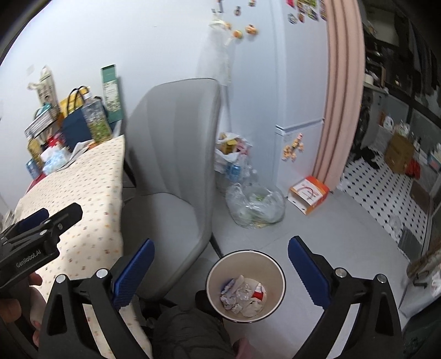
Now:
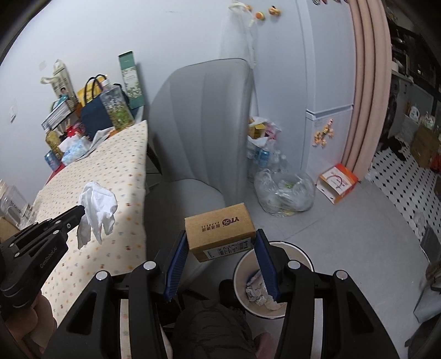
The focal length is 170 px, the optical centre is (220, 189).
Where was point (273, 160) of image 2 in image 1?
[244, 175]
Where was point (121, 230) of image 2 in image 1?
[100, 236]
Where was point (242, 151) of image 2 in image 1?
[210, 166]
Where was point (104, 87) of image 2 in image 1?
[86, 99]
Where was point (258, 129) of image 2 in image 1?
[230, 145]
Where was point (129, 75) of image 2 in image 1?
[110, 89]
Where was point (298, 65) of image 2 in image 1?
[269, 82]
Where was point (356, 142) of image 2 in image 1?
[327, 154]
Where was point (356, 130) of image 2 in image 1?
[326, 143]
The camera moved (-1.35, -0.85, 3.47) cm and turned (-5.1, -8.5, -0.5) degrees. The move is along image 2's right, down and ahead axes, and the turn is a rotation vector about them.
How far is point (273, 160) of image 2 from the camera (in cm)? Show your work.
In image 1: (244, 175)
Lens distortion: small
Without the rotation = (244, 175) rotated by (5.1, 8.5, 0.5) degrees = (271, 159)
Shift in x = 271 - 273 = -2 px, too small to triangulate
Estimated depth ≈ 101.7 cm
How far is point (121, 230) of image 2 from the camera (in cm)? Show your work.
In image 1: (100, 236)
Lens distortion: too large to triangulate
Estimated depth ≈ 23.2 cm
